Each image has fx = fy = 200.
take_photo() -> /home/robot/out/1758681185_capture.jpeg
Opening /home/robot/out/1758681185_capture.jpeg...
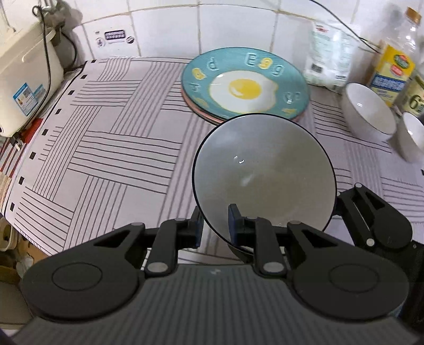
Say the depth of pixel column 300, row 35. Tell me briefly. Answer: Around 0.291 m.
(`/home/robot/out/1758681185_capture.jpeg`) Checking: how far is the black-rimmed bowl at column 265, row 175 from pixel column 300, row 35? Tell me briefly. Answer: The distance is about 0.313 m.
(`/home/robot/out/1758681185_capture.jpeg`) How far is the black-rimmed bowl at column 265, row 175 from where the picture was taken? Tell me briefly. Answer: Maybe 0.178 m.
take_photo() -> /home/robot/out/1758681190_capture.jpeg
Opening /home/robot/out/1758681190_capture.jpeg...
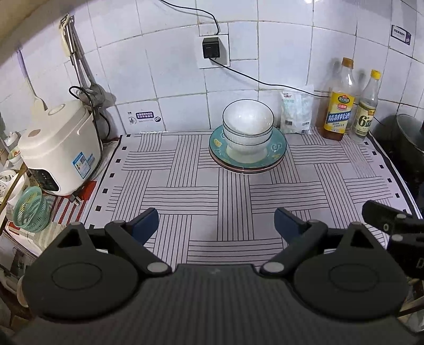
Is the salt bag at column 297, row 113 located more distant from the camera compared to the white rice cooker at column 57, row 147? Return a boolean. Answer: True
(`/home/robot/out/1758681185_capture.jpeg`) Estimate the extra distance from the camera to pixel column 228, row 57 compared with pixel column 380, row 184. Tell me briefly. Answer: Roughly 0.080 m farther from the camera.
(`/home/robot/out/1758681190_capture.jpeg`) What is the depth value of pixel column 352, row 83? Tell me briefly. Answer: 0.409 m or so.
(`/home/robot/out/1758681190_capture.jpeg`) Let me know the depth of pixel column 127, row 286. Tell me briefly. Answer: 0.050 m from the camera.
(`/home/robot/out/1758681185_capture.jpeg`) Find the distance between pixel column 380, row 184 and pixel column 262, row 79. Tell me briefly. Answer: Roughly 0.262 m.
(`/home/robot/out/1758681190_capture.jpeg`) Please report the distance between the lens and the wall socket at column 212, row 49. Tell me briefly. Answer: It's 0.377 m away.
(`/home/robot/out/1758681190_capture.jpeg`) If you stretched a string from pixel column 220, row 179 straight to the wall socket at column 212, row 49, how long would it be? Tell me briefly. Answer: That's roughly 0.304 m.
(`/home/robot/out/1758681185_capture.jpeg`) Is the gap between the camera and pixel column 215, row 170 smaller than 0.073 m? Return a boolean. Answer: False
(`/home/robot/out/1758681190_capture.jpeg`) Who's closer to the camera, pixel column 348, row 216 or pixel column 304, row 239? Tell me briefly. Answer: Pixel column 304, row 239 is closer.
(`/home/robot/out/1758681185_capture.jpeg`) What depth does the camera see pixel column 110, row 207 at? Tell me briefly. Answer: 0.230 m, roughly.
